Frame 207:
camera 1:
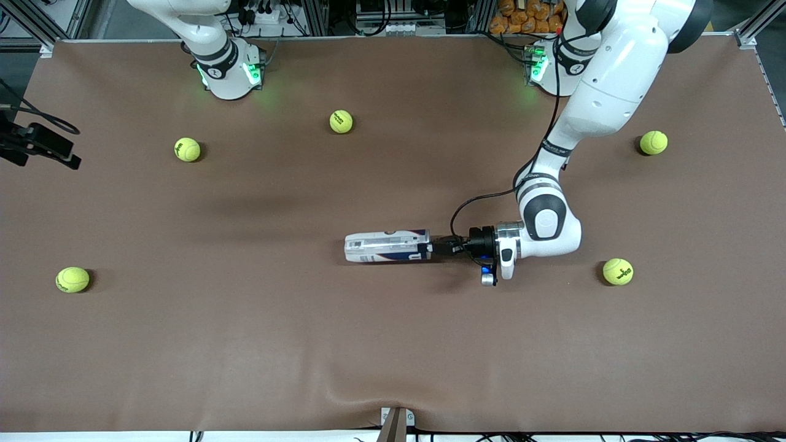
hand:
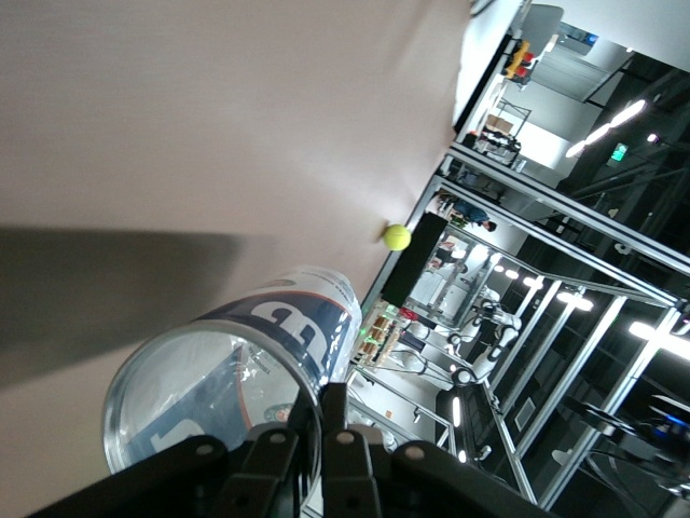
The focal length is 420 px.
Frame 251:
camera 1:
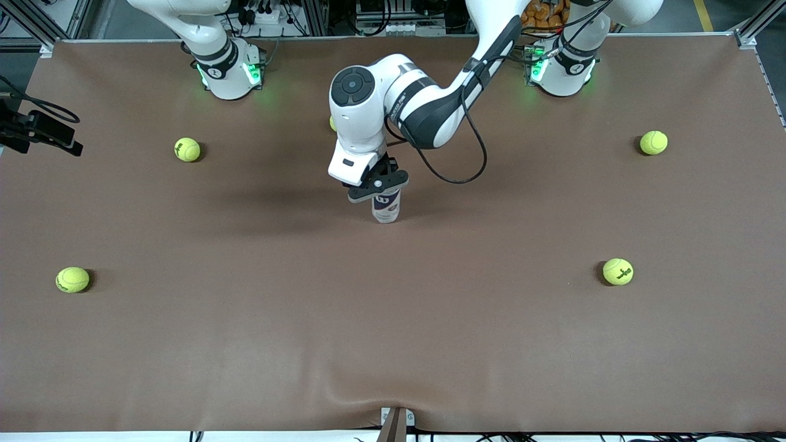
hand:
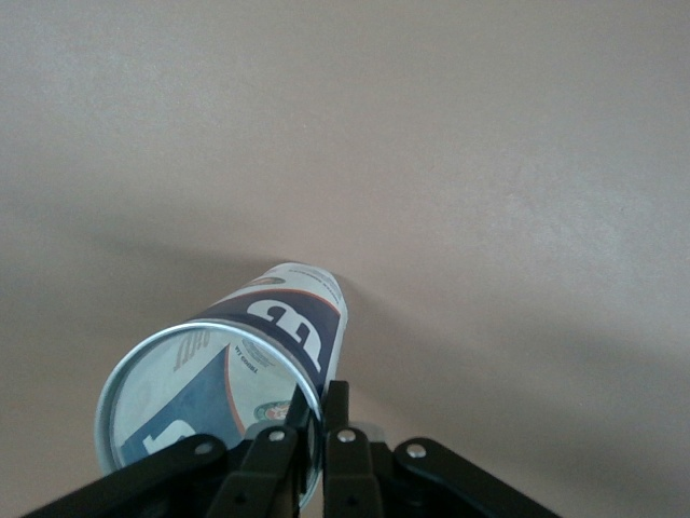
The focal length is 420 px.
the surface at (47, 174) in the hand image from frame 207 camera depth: 14 centimetres
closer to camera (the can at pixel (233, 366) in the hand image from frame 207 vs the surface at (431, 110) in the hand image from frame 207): the can at pixel (233, 366) in the hand image from frame 207
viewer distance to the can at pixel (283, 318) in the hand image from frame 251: 16 centimetres
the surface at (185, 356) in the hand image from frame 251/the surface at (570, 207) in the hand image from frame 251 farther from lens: the surface at (570, 207) in the hand image from frame 251
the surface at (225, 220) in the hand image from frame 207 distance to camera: 28 centimetres
